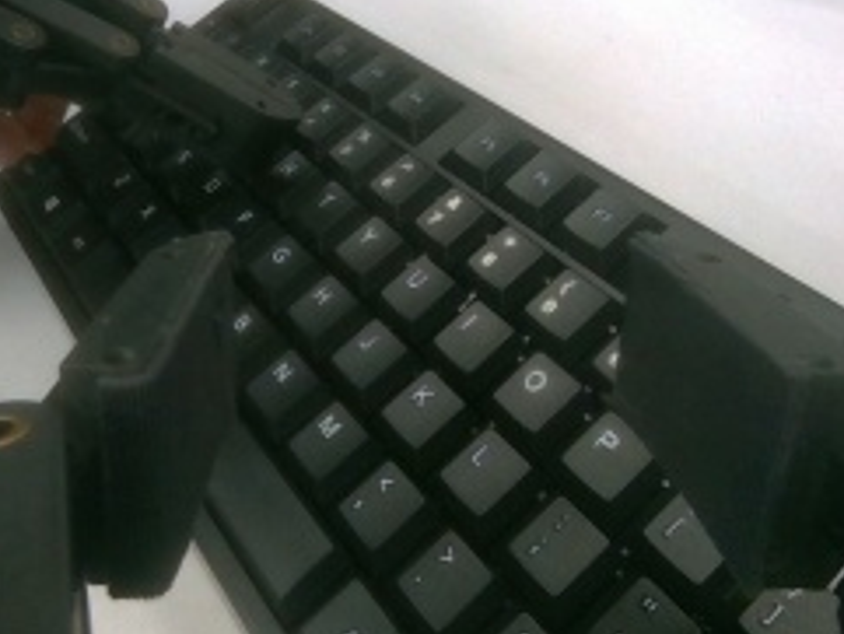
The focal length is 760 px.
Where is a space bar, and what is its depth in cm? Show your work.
Location: (271, 527)
Endpoints: (236, 546), (299, 502)
Size in the image = √((299 − 236)² + (546 − 502)²) = 77 px
Real size ≈ 1.6 cm
Depth = focal length × real size / size in the image = 760 × 1.6 / 77 = 15.8 cm
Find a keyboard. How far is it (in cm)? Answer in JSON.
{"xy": [450, 513], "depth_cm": 15.0}
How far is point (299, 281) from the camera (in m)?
0.192
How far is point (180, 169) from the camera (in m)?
0.231
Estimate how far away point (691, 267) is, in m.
0.086
